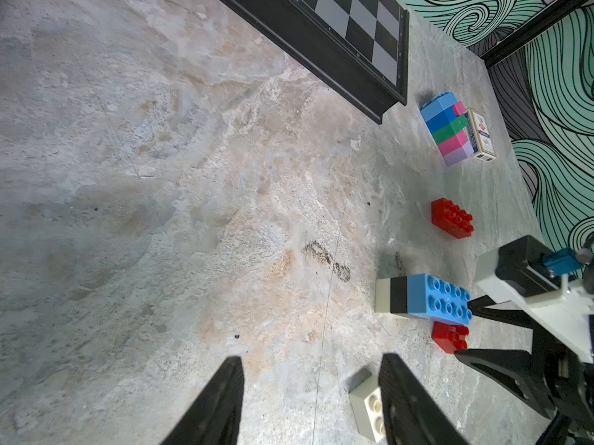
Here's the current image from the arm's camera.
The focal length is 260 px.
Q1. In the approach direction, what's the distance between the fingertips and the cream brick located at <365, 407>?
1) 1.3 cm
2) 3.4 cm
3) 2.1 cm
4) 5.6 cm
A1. 4)

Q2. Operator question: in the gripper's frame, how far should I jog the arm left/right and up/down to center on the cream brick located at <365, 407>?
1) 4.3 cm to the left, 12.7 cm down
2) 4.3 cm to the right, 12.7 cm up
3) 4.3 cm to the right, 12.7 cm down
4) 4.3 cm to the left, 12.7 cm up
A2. 3)

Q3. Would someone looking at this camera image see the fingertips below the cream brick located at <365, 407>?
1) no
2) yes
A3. 1)

